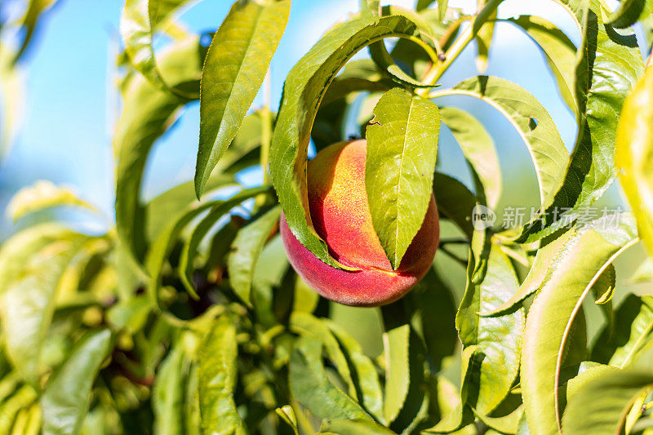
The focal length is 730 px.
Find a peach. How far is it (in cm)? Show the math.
Pixel: (355, 235)
Edge pixels: (316, 157), (389, 302)
Apparent size = sqrt((389 - 316)^2 + (302 - 157)^2) = 162 px
True size ≈ 7.6 cm
Depth = focal length * true size / apparent size = 730 * 7.6 / 162 = 34.2 cm
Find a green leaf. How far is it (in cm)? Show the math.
Pixel: (307, 108)
Edge pixels: (287, 221), (351, 20)
Apparent size = sqrt((351 - 287)^2 + (221 - 20)^2) = 211 px
True size ≈ 8.7 cm
Depth = focal length * true size / apparent size = 730 * 8.7 / 211 = 30.1 cm
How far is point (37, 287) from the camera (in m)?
0.441
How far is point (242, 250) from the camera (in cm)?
39.9
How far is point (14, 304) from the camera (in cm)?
43.2
